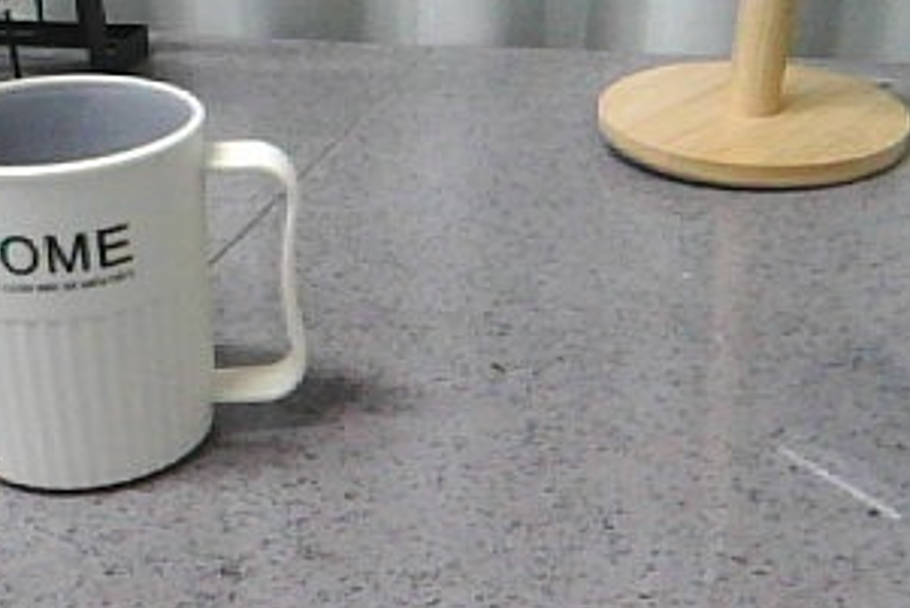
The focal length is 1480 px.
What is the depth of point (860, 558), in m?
0.374
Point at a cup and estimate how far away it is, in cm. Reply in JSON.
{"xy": [58, 207], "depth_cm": 37.0}
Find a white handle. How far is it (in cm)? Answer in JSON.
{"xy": [240, 382], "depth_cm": 44.0}
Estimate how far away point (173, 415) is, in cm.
41.8
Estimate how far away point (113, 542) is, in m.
0.394
